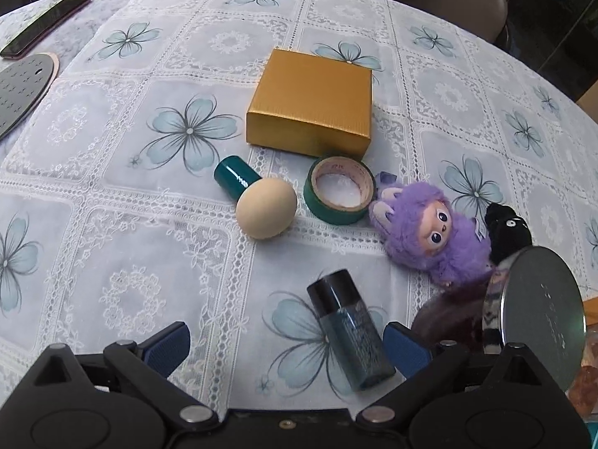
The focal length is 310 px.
Q1. Would the black cap at pixel (x=333, y=292) take up more room on the table than the purple plush toy?
A1. No.

Q2. After a horizontal flip of this frame, like a selfie preview, where would the purple plush toy appear: right or left?
A2. Left.

Q3. A caption banner slides in from one edge of the photo. From which edge, top or bottom, must it come to cover the small dark bottle at pixel (x=354, y=339) before the purple plush toy?
A3. Bottom.

Q4. If you walked around to the far side and faced the camera, would the purple plush toy be on your right or left relative to the black cap at pixel (x=333, y=292)?
A4. Left.

Q5. Which one would be too big for the other's tight-fitting case, the purple plush toy or the black cap at pixel (x=333, y=292)?
A5. The purple plush toy.

Q6. When handing tools across in bottom-to-top image order, which of the small dark bottle at pixel (x=354, y=339) or the purple plush toy passes over first?
A6. The small dark bottle.

